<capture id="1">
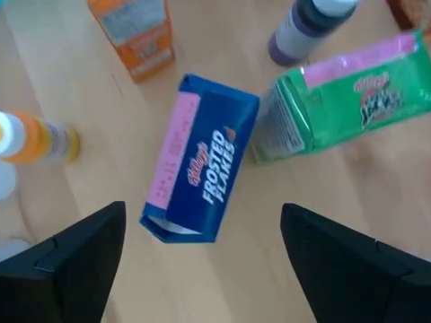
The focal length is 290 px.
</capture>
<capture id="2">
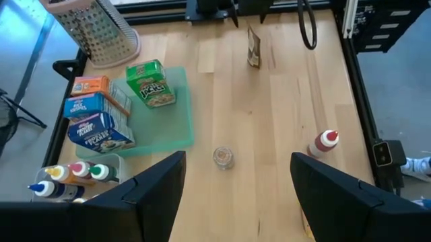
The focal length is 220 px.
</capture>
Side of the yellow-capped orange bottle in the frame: left.
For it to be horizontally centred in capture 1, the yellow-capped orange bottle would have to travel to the right.
